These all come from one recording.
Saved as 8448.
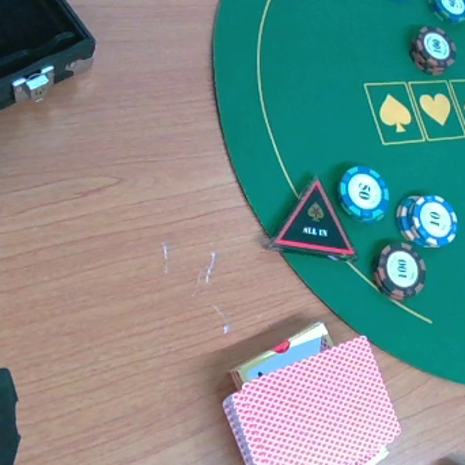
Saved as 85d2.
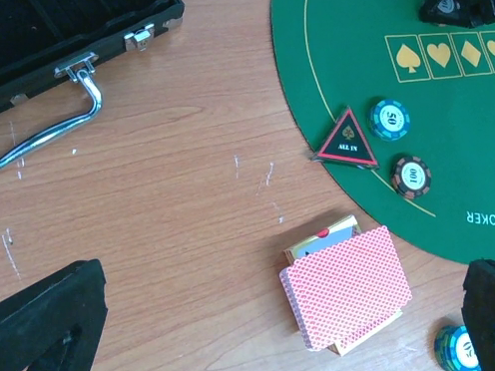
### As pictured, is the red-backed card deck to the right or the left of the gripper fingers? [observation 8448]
right

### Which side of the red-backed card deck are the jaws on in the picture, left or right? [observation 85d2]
left

